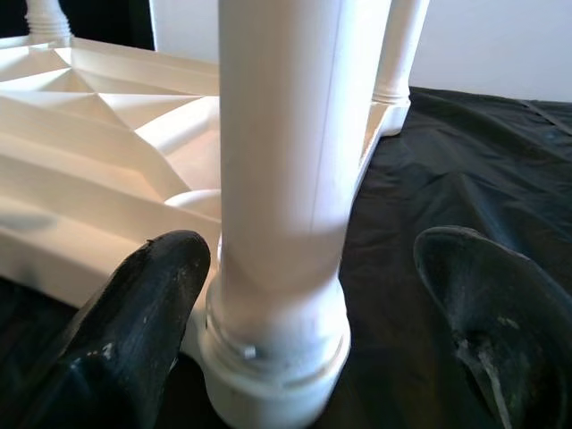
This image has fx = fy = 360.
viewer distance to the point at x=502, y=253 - 7.0 centimeters
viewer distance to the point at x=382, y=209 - 24.5 centimeters
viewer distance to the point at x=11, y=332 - 14.1 centimeters
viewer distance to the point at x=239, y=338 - 10.0 centimeters
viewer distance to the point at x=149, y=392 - 6.4 centimeters
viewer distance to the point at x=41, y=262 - 14.2 centimeters
